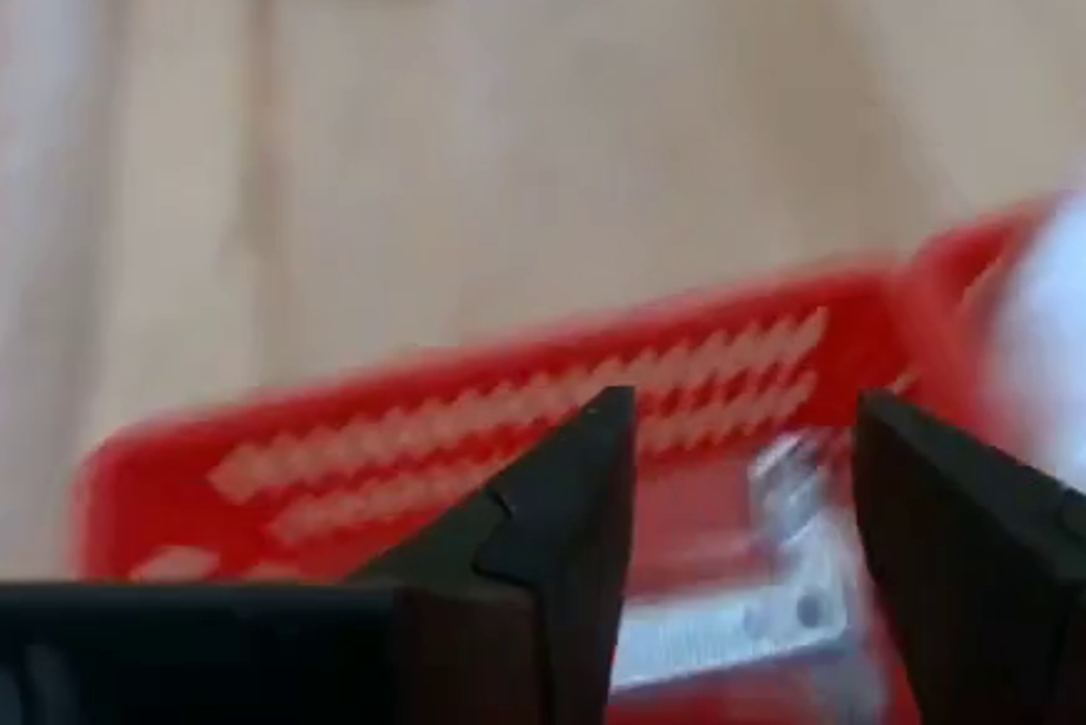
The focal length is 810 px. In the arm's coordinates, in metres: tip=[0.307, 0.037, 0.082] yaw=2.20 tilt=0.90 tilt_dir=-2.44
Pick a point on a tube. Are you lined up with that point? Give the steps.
Tube: at (788, 554)
Where the gripper would land if lowered vertically: (738, 548)
Offset right in the image: about 0.011 m
Offset up in the image: about -0.002 m
Image right, in the arm's axes = (cos(yaw), sin(yaw)) = (cos(2.20), sin(2.20)) = (-0.589, 0.808)
Image up, in the arm's axes = (-sin(yaw), cos(yaw)) = (-0.808, -0.589)
Move = offset right * image right + offset up * image up = 0.011 * (-0.589, 0.808) + (-0.002) * (-0.808, -0.589) = (-0.005, 0.010) m
Goal = tip + move = (0.307, 0.037) + (-0.005, 0.010) = (0.302, 0.047) m
Distance to move = sqrt((-0.005)^2 + 0.010^2) = 0.011 m
Lined up (within 0.02 m)? 0.011 < 0.02, so yes
